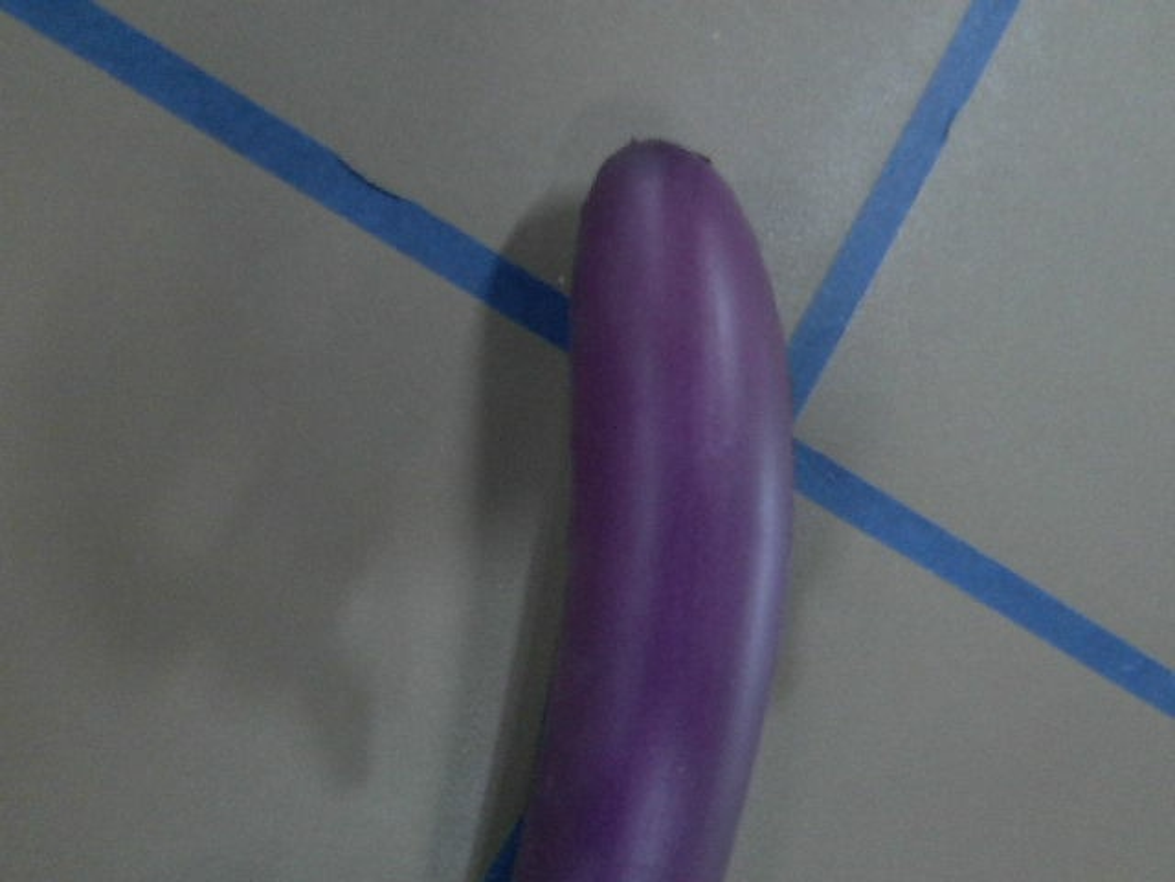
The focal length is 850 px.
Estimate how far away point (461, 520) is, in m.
0.17
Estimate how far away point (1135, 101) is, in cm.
19.3
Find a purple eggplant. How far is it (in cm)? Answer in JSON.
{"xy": [680, 353], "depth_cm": 14.3}
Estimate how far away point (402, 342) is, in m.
0.17
